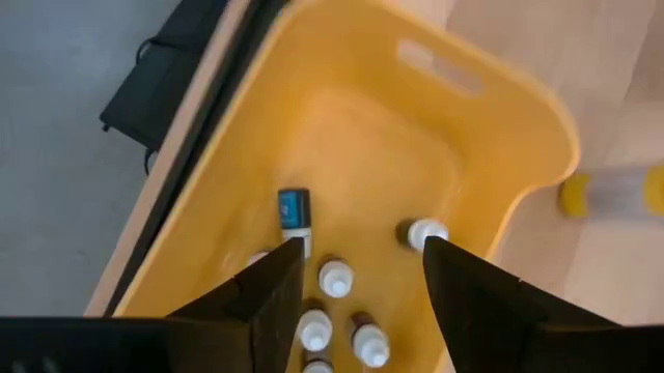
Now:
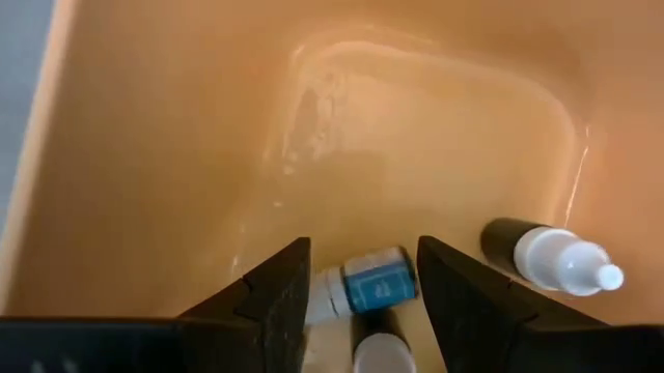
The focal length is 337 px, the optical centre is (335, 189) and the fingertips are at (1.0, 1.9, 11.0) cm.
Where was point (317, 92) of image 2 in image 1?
[317, 126]
